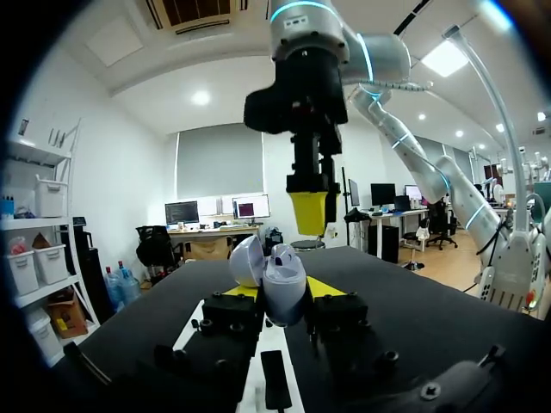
The range from the camera to the lavender earbud case near 285,288 is 0.09 meters.
From the lens, point 219,278 is about 0.47 meters away.
Of the pair point 330,296 and point 280,223, the one farther out is point 280,223.
Looking through the camera, point 376,231 is about 2.37 meters away.
Looking through the camera, point 164,154 is about 2.68 meters away.
From the viewpoint of this photo, point 399,261 is 2.18 meters away.
The vector from point 224,110 to point 330,296 has a length of 2.91 meters.
